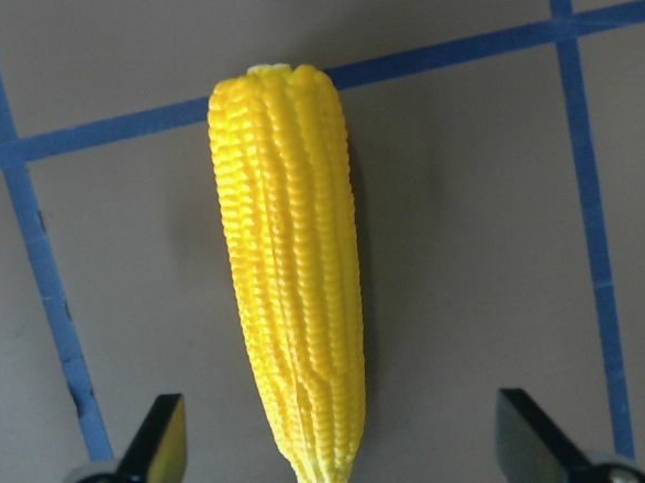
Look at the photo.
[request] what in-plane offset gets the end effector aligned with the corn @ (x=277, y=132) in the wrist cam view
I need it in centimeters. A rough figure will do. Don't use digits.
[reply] Left by two centimetres / up by nine centimetres.
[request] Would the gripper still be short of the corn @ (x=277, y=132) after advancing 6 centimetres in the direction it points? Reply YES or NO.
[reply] NO.
